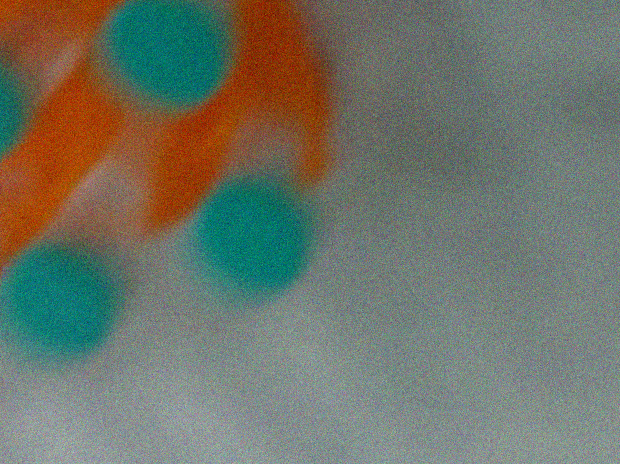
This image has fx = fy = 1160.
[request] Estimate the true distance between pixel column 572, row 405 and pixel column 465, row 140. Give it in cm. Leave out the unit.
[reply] 8.2
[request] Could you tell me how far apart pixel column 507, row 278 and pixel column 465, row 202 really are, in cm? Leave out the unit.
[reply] 2.4
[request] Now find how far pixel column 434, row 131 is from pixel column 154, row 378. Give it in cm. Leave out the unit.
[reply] 11.2
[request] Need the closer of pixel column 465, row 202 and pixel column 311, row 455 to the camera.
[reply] pixel column 465, row 202
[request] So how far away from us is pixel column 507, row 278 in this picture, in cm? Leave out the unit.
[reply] 29.5
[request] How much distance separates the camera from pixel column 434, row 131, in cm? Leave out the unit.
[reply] 27.9
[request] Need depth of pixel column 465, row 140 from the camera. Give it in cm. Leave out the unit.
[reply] 28.0
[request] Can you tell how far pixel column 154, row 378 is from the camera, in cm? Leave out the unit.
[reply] 33.2
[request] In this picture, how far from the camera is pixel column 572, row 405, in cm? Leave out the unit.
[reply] 31.1
